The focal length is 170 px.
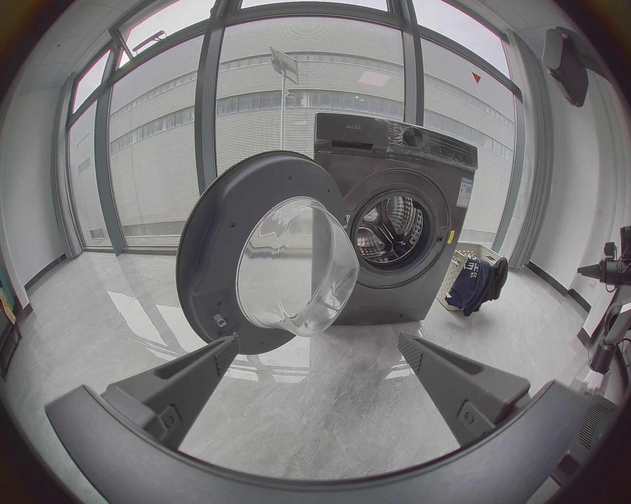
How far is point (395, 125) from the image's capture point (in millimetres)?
408

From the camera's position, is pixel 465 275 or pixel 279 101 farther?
pixel 279 101

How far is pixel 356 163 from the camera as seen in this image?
46.4cm

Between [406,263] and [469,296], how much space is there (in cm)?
45.6

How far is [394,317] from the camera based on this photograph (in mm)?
750

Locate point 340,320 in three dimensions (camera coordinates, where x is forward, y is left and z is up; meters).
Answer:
(0.756, -0.107, -0.317)

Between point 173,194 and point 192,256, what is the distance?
1.54m

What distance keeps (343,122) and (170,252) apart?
5.889 ft

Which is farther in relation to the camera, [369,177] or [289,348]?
[289,348]

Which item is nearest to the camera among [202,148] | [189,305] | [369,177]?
[189,305]

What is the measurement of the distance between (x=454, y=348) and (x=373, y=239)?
2.266 feet

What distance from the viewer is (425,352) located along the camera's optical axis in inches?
2.74

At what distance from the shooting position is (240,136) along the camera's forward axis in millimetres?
1033

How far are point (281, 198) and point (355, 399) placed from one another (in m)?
0.66

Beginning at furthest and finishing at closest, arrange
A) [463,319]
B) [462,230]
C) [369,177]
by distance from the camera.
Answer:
[462,230] → [463,319] → [369,177]

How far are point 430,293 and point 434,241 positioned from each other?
26.4 cm

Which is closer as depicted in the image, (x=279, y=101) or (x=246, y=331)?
(x=246, y=331)

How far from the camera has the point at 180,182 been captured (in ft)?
3.73

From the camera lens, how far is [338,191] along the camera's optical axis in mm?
421

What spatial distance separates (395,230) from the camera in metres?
0.81

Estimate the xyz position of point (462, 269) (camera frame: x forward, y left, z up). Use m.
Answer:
(0.699, -0.726, -0.087)

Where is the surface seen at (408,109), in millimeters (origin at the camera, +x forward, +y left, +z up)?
(915, -658, 1028)

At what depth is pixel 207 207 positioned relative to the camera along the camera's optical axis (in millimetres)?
201
